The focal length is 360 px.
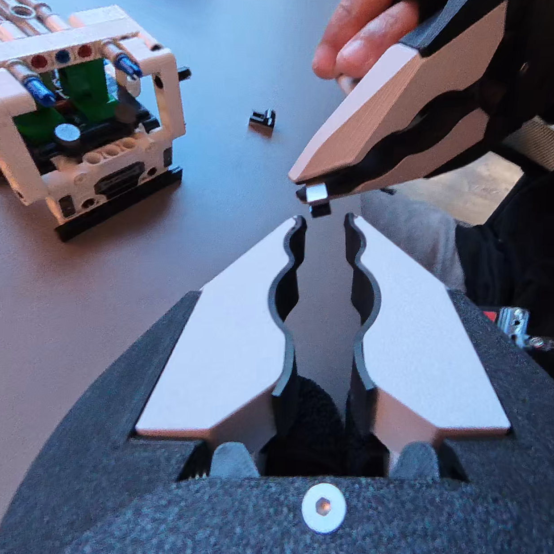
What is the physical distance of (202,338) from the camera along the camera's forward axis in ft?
0.280

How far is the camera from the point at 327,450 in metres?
0.154

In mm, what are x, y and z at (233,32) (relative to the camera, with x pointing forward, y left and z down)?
(272, 31, -187)

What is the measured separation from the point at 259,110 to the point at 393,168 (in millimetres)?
130

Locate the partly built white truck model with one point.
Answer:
(54, 107)

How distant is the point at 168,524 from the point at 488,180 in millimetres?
1788

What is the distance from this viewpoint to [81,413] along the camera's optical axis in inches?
2.88

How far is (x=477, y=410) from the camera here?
2.49 inches

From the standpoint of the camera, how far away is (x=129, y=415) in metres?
0.072

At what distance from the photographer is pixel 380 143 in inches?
5.97

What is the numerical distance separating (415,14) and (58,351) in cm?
18.8

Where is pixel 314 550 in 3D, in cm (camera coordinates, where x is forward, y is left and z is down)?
(4.8, -0.5, 3.5)

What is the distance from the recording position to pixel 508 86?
144 millimetres

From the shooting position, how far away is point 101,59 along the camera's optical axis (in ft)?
0.515
